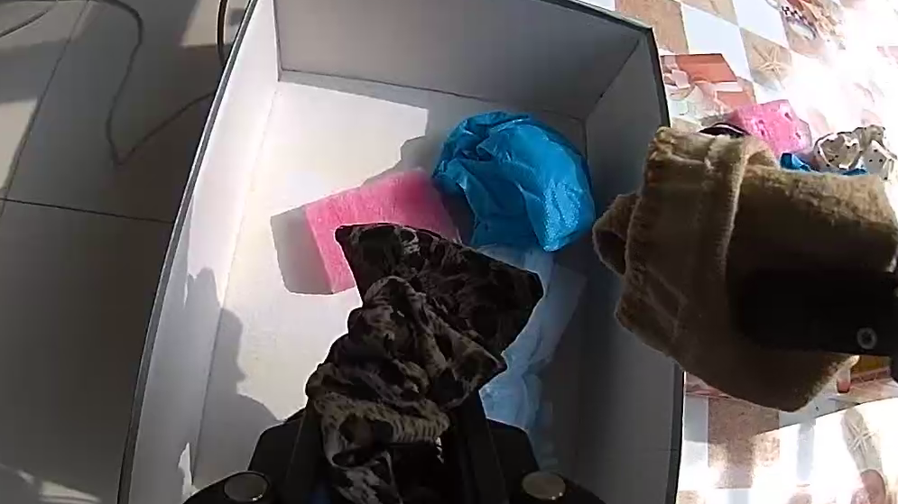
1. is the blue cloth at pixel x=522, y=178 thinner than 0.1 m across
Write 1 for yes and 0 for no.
1
